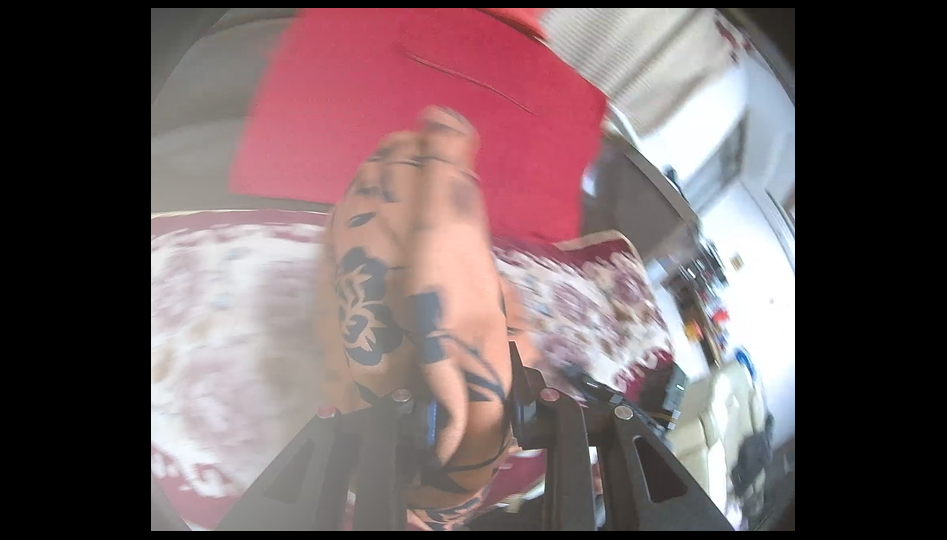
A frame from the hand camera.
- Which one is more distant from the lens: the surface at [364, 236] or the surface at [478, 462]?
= surface at [364, 236]
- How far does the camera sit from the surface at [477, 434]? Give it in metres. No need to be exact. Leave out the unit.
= 0.08
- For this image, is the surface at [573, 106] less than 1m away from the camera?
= yes
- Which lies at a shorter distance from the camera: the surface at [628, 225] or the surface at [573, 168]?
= surface at [573, 168]
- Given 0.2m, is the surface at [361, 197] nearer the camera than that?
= yes
